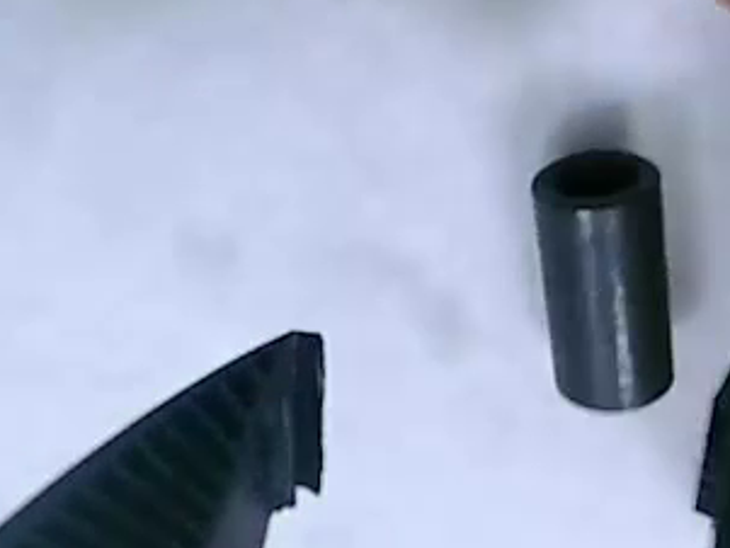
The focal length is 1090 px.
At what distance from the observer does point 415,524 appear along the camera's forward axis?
0.193m

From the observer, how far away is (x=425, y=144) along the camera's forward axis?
0.160m

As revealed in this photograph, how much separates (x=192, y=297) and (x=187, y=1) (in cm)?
4.7

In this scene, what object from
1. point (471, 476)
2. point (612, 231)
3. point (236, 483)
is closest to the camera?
point (236, 483)

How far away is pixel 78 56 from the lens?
0.513ft

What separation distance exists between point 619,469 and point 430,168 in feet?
0.208

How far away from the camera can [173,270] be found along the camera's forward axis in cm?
17.1

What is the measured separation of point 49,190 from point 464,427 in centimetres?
7.6

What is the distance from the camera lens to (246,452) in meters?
0.115

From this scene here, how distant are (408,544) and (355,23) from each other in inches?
3.68

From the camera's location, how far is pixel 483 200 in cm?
16.4

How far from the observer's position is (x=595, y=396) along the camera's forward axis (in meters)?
0.165

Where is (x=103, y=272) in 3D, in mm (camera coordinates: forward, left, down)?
(172, 41, 0)

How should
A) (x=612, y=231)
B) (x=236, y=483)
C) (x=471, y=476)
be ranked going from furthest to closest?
(x=471, y=476), (x=612, y=231), (x=236, y=483)

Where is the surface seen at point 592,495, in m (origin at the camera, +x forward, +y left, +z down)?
(0.188, -0.039, 0.038)

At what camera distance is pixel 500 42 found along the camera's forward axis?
152 mm

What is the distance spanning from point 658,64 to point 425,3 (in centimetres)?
3.4

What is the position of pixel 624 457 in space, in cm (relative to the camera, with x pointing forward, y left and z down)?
(18.4, -4.3, 3.1)

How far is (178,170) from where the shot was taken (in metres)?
0.164

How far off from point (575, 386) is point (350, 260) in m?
0.039

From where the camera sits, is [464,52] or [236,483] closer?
[236,483]

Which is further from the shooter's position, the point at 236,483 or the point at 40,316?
the point at 40,316

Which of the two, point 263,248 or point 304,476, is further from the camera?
point 263,248
